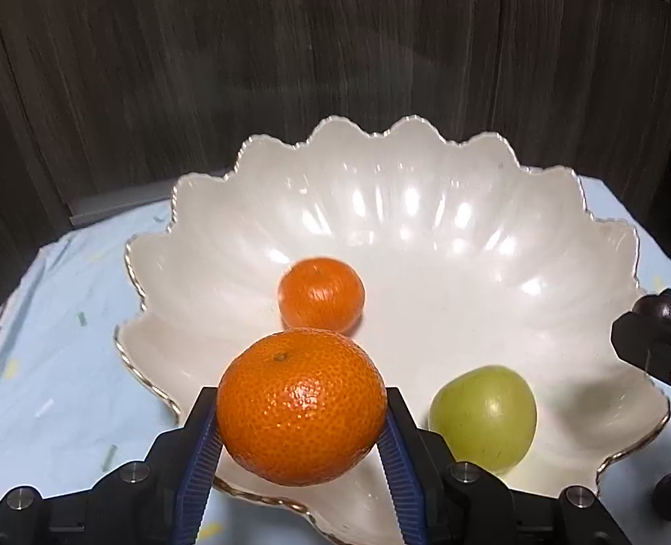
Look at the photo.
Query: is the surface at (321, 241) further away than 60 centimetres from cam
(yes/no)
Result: no
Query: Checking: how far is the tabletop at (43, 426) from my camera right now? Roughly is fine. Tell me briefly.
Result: Maybe 17 centimetres.
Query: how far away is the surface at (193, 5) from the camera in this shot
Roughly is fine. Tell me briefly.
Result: Maybe 33 centimetres.
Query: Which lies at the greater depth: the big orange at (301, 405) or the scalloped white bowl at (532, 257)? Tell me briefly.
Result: My answer is the scalloped white bowl.
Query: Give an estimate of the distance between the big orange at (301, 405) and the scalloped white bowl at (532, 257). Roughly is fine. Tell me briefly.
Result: Best guess: 22 centimetres.
